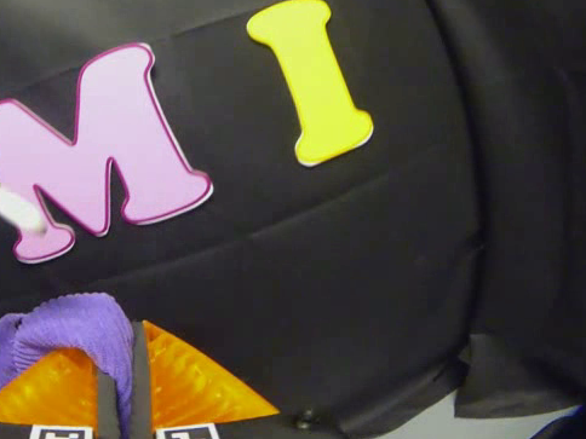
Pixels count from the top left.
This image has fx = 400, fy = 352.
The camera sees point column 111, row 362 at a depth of 104 millimeters.
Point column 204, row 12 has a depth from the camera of 511 millimeters.
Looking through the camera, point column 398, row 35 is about 636 millimeters away.
